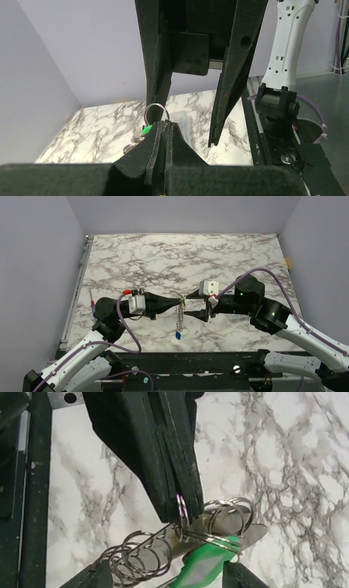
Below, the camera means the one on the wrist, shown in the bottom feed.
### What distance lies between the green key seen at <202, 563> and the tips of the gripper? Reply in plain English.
I estimate 1.5 centimetres.

